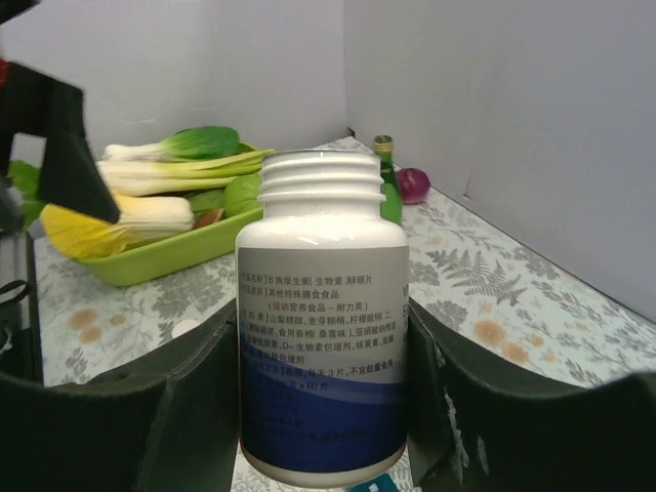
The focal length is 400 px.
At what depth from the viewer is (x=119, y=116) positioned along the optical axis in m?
0.74

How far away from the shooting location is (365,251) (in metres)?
0.10

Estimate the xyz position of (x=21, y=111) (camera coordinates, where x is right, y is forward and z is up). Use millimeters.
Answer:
(-232, 300, 105)

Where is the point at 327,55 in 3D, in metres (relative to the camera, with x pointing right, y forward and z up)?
(-0.002, 0.895, 0.435)

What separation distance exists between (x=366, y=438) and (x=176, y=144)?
725 mm

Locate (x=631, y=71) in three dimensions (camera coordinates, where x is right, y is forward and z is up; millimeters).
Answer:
(349, 458, 206)

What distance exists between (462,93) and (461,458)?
2.302ft

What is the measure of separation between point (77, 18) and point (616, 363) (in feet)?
3.00

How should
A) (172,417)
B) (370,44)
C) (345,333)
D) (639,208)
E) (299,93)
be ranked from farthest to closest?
(299,93), (370,44), (639,208), (345,333), (172,417)

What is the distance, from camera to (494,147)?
0.66 meters

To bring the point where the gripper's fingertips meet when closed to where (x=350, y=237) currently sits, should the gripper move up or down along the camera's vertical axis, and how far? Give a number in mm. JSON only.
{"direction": "up", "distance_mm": 22}

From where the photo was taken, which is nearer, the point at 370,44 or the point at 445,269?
the point at 445,269

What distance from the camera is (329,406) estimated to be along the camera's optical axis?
9.8 centimetres

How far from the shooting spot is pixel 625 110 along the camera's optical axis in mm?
478

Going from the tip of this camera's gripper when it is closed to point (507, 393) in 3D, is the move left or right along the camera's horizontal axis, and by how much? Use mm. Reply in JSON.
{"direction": "right", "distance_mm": 27}

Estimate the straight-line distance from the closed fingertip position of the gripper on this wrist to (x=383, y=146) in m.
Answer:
0.44

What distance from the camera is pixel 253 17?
770 millimetres

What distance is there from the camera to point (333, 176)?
10.1 cm

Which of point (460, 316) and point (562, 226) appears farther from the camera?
point (562, 226)

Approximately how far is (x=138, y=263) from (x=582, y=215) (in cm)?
65.1

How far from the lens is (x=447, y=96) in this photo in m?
0.71

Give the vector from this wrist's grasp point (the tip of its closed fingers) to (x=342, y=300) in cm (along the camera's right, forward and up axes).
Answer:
(0.5, -5.2, 0.7)

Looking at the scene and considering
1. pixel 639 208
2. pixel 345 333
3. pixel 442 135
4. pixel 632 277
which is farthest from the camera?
pixel 442 135

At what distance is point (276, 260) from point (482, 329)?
49.9cm

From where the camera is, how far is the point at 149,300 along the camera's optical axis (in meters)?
0.60

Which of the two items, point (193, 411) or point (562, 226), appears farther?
point (562, 226)

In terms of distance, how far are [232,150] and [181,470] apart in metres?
0.72
